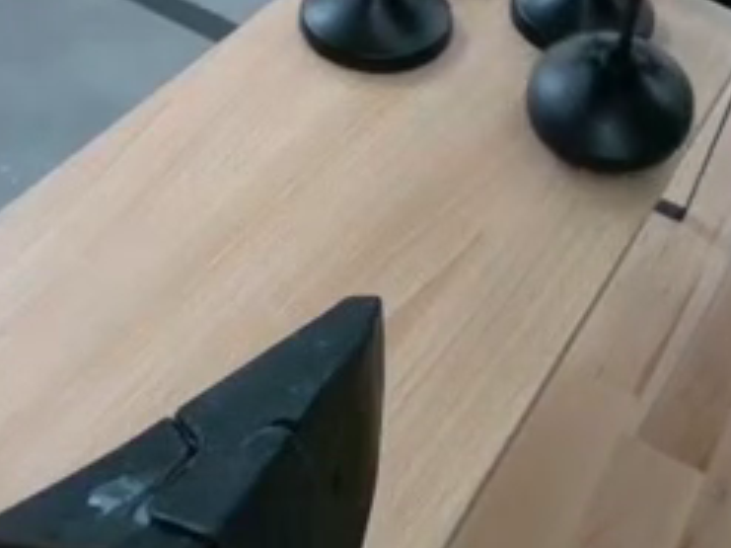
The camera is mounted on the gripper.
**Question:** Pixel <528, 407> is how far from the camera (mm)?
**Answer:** about 320 mm

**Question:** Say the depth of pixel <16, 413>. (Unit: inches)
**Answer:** about 12.3 in

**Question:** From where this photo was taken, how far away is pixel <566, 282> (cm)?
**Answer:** about 35.1 cm

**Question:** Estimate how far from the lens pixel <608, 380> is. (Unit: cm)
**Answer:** about 50.3 cm

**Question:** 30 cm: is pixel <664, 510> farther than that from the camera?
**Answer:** yes

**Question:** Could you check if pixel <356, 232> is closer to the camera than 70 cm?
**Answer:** yes

